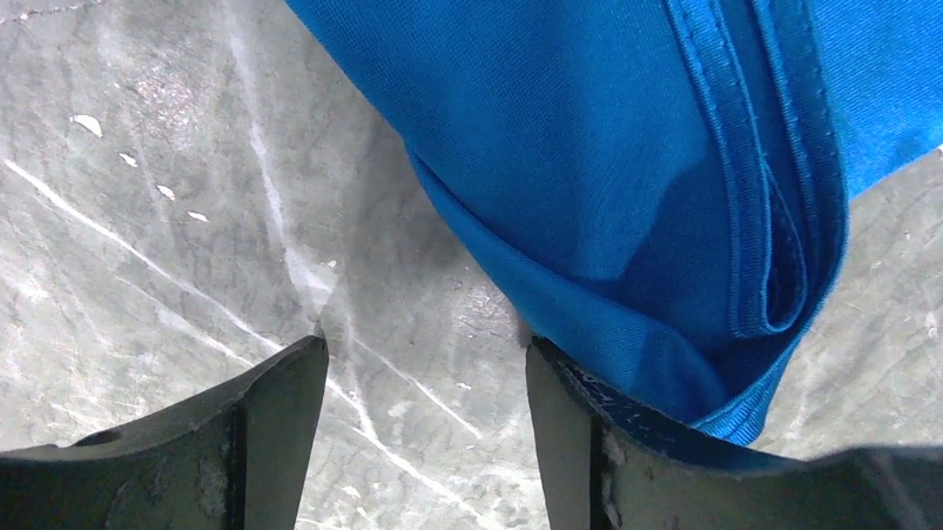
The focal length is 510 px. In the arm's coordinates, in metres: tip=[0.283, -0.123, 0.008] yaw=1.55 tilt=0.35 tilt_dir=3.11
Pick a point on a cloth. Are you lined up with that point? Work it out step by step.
Cloth: at (647, 138)
Going straight down, the gripper lands at: (423, 340)
Offset right in the picture ≈ 0.053 m
Offset up in the picture ≈ 0.062 m
Picture right, in the arm's axes = (cos(yaw), sin(yaw)) = (cos(1.55), sin(1.55)) = (0.021, 1.000)
Picture up, in the arm's axes = (-sin(yaw), cos(yaw)) = (-1.000, 0.021)
Move = offset right * picture right + offset up * picture up = 0.053 * (0.021, 1.000) + 0.062 * (-1.000, 0.021) = (-0.061, 0.054) m
New position = tip + move = (0.283, -0.123) + (-0.061, 0.054) = (0.222, -0.069) m
Distance to move = sqrt((-0.061)^2 + 0.054^2) = 0.081 m
Lined up (within 0.02 m)? 0.081 >= 0.02, so no
